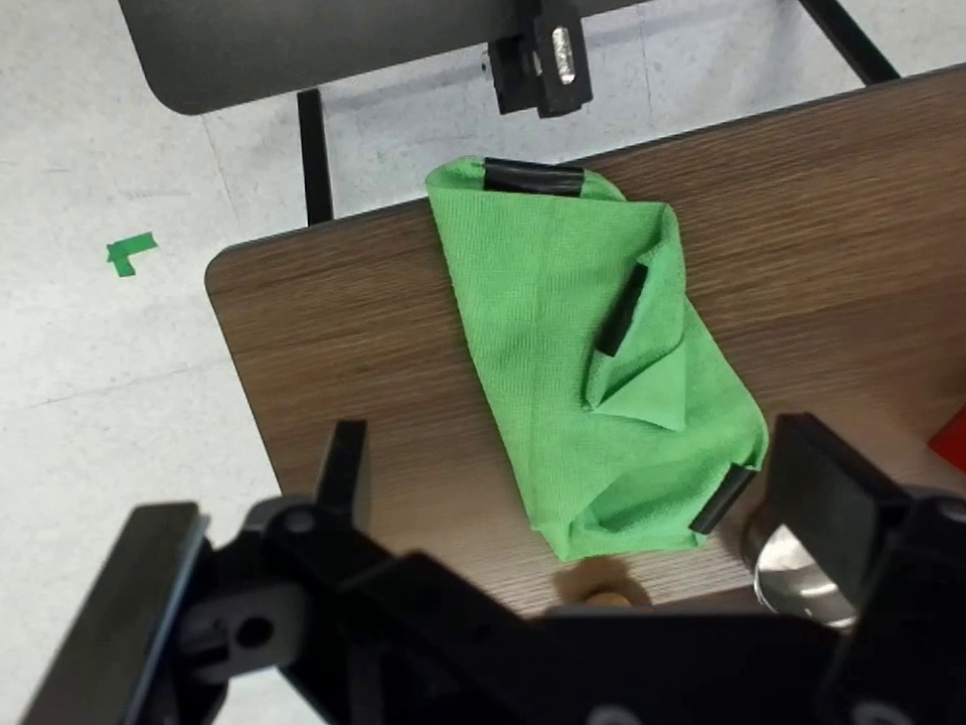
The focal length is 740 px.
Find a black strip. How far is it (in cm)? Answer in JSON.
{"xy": [522, 177], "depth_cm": 35.4}
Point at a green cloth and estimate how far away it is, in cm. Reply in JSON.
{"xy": [630, 426], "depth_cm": 39.4}
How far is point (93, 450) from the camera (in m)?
1.207
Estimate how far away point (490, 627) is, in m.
0.083
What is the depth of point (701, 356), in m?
0.387
